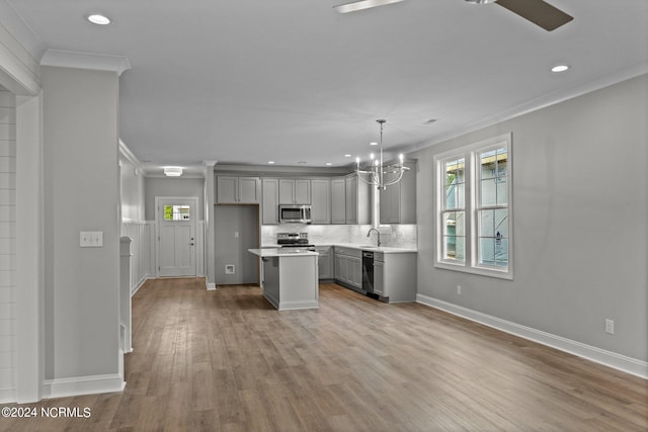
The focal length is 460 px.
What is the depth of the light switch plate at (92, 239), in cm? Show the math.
Edges: (79, 239), (103, 239)
True size ~ 18.5 cm
Size in the image = 103 - 79 = 24 px
Distance = focal length * true size / size in the image = 460 * 18.5 / 24 = 354.6 cm
